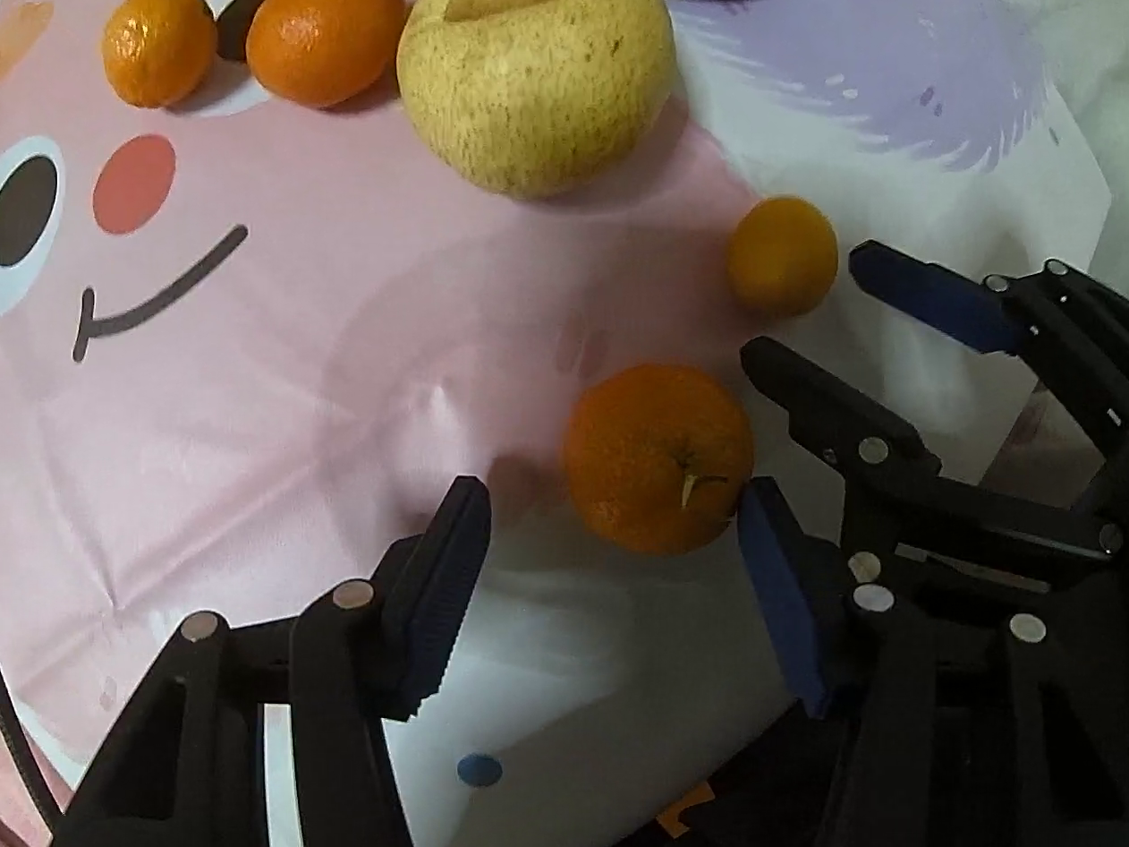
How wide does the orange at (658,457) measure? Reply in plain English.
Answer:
That'd be about 4.2 centimetres.
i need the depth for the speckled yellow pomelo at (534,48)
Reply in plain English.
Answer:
9.4 centimetres.
